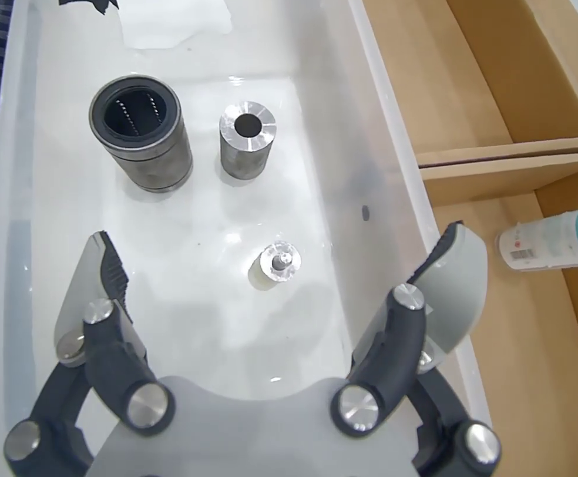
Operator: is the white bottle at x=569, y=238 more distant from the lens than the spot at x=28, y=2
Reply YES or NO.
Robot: YES.
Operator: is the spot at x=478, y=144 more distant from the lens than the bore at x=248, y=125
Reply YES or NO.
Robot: YES.
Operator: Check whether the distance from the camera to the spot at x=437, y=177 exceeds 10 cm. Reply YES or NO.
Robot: YES.
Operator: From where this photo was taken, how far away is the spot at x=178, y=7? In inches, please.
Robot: Around 6.6 in.
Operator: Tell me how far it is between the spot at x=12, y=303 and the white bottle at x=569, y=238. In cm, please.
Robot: Around 32.2 cm.
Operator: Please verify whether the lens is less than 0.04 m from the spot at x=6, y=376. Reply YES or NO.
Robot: NO.
